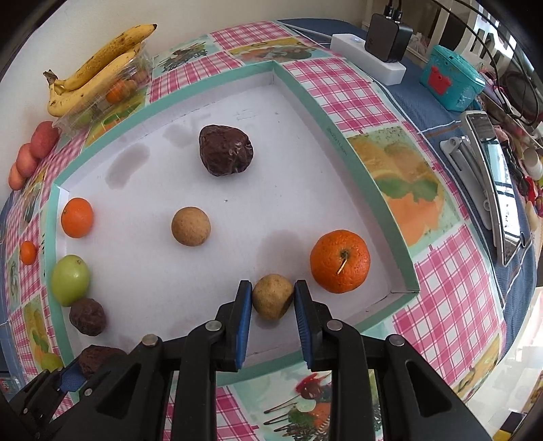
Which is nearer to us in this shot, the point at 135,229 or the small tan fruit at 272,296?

small tan fruit at 272,296

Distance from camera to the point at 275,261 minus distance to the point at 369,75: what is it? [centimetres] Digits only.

-5.0

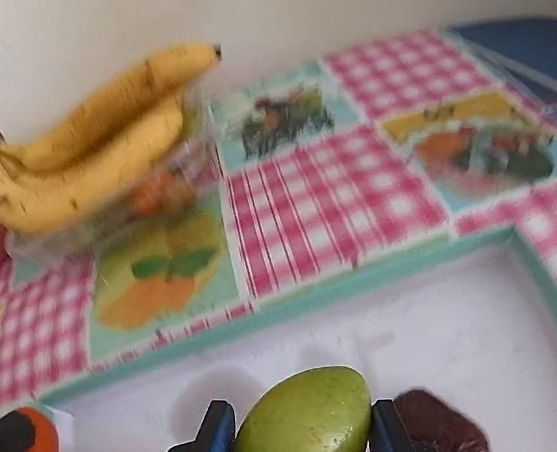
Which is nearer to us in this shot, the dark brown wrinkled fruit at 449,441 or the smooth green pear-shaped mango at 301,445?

smooth green pear-shaped mango

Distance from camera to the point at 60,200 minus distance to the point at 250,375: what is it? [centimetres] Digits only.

6.1

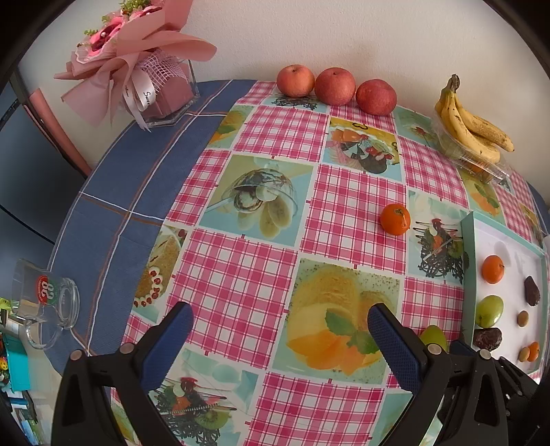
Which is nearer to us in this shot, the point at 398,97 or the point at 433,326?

point at 433,326

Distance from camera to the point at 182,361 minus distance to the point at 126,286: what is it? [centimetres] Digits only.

-3.2

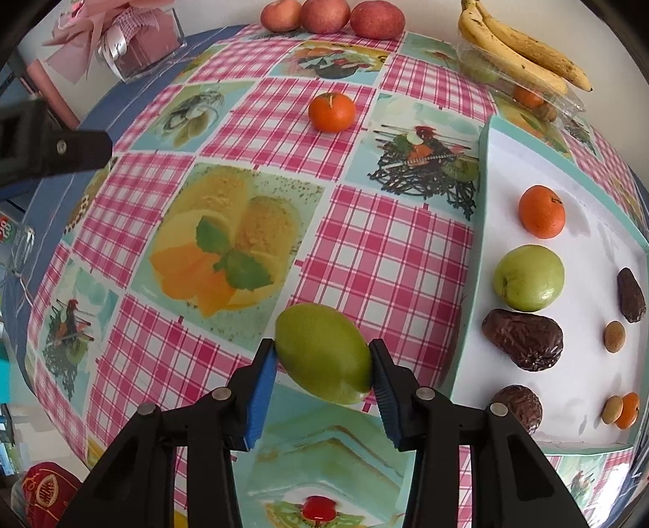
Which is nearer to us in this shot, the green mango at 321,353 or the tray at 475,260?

green mango

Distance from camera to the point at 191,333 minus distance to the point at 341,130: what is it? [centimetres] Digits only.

-3.8

